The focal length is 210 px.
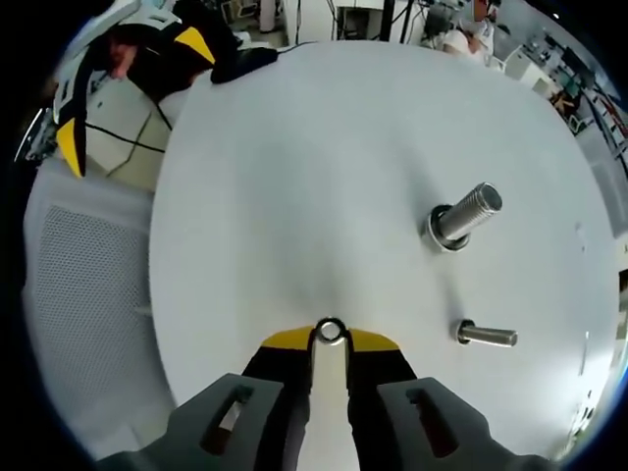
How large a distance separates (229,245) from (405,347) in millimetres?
148

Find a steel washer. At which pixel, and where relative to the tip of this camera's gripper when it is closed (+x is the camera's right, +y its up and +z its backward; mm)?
(331, 331), offset (3, 3, 1)

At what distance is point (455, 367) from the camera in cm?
11.1

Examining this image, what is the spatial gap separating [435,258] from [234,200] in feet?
0.54

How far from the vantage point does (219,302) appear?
0.14 meters

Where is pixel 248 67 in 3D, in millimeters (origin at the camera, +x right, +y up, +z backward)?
(-104, 249, -209)

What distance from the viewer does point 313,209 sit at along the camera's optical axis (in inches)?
5.99

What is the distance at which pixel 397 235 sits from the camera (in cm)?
14.3

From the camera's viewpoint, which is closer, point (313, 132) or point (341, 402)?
point (341, 402)

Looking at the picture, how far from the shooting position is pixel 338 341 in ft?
0.39

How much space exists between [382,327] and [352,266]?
4.6 centimetres

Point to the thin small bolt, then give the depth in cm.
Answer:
(486, 337), 8.5 cm

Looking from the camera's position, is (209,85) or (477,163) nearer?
(477,163)

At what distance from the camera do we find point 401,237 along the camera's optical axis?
143 millimetres

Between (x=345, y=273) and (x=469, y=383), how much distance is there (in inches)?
5.62

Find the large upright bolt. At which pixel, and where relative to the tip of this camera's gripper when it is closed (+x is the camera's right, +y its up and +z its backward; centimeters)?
[461,219], offset (7.7, 7.4, 2.6)

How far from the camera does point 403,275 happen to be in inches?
5.32

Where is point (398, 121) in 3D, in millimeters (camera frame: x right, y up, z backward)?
(80, 121, -178)

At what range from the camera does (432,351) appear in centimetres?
11.7
